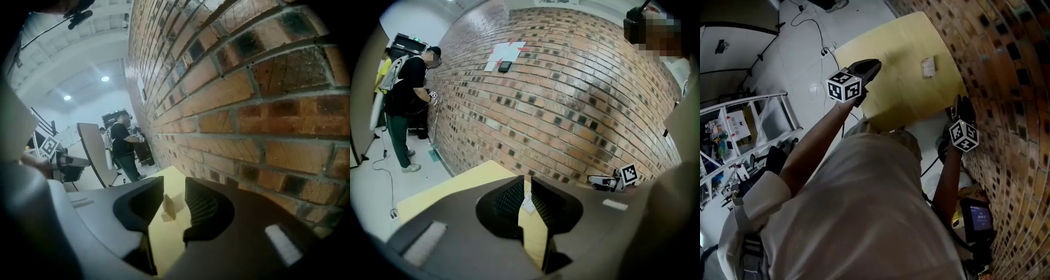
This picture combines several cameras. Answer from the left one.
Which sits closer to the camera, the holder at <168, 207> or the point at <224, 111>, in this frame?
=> The point at <224, 111>
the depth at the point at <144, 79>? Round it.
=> 56 centimeters
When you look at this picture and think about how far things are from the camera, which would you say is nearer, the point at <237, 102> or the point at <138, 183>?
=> The point at <138, 183>
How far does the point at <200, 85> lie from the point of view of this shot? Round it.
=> 18 centimeters
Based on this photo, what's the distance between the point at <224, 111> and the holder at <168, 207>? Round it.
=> 42 centimeters
